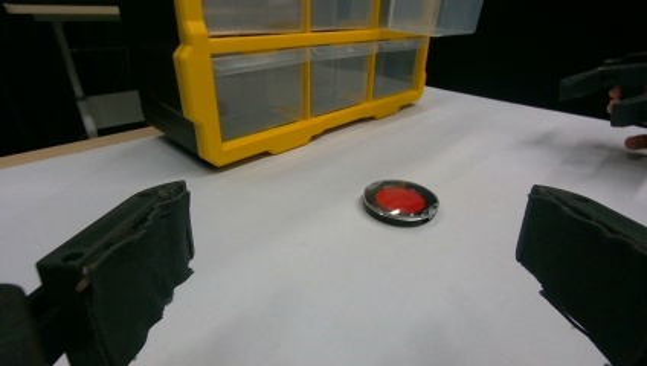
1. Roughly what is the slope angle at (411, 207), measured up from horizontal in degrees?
approx. 1 deg
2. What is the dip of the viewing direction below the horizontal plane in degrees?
approx. 29 deg
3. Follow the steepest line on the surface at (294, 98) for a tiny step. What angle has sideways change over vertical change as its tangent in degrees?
approx. 0 deg
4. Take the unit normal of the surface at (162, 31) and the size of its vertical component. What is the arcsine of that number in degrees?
approx. 1 deg
